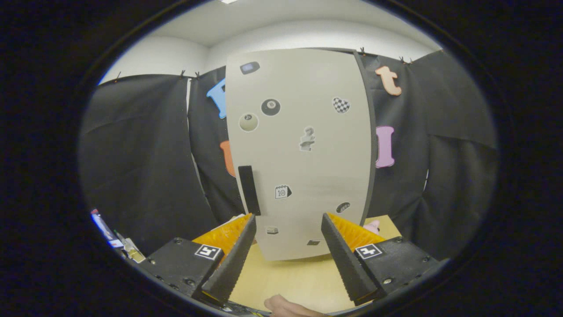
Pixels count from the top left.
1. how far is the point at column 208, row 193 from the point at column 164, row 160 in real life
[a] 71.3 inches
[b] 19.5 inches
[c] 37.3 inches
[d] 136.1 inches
b
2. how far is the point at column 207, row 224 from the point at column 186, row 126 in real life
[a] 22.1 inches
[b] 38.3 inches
b
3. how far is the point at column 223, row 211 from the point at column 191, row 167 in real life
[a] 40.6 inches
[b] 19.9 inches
b
